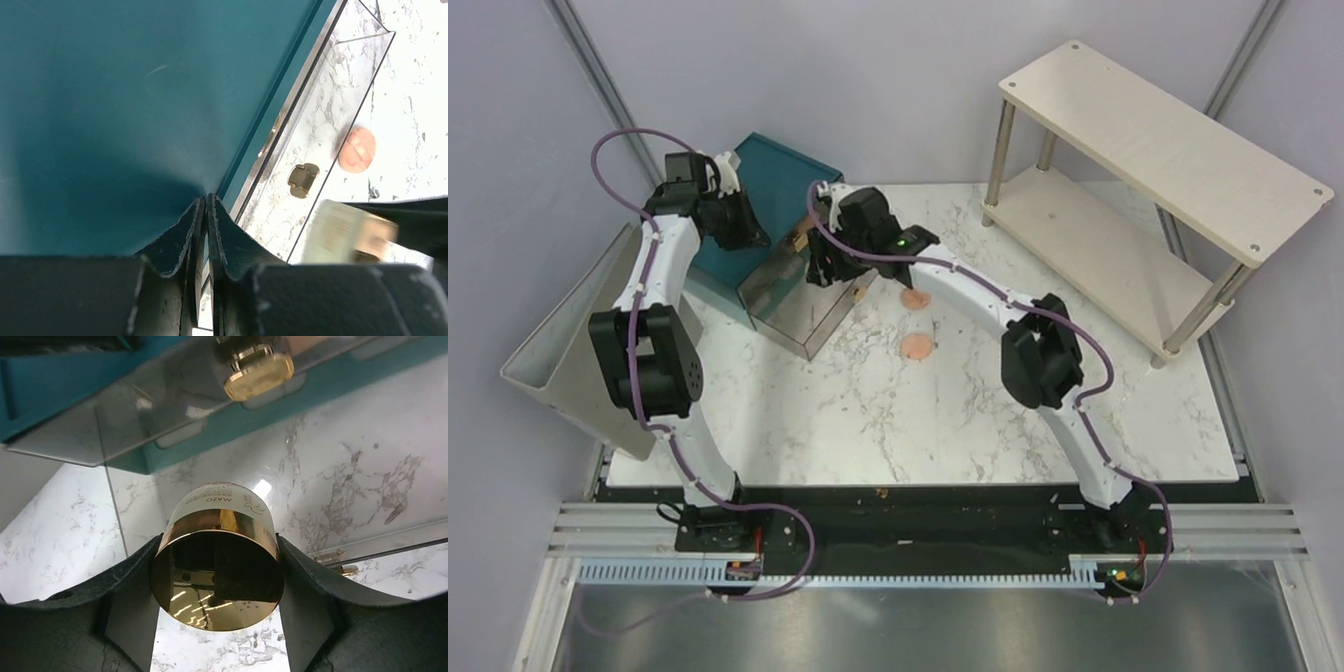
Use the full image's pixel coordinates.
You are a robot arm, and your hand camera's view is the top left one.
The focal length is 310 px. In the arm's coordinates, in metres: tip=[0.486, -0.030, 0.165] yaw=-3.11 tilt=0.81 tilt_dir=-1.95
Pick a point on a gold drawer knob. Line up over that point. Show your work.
Gold drawer knob: pixel (303, 179)
Going straight down, the gripper lands at: (204, 201)
Offset right in the picture ≈ 0.155 m
Offset up in the picture ≈ -0.026 m (as if seen from straight overhead; perspective puts the point's pixel above the landing spot)
Picture right, in the arm's axes = (cos(yaw), sin(yaw)) = (cos(-3.11), sin(-3.11)) = (-1.000, -0.032)
Picture up, in the arm's axes = (-sin(yaw), cos(yaw)) = (0.032, -1.000)
Move = offset right · picture right + offset up · picture up = 0.155 · (-1.000, -0.032) + (-0.026) · (0.032, -1.000) = (-0.156, 0.021) m
New position = tip + move = (0.486, -0.030) + (-0.156, 0.021) = (0.330, -0.009) m
Length of the move = √((-0.156)² + 0.021²) = 0.157 m
Lined up already (within 0.02 m)? 0.157 ≥ 0.02, so no
